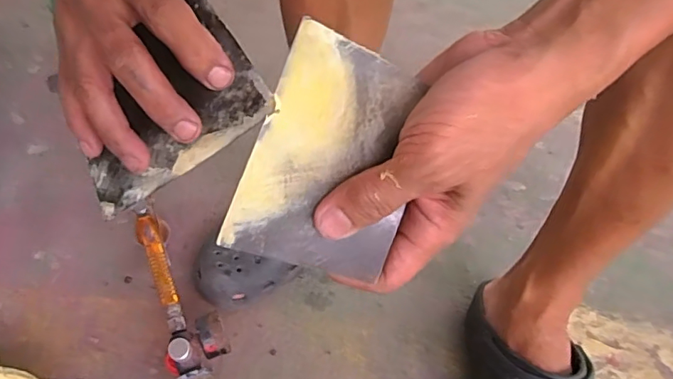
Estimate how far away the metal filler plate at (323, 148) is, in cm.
26.4
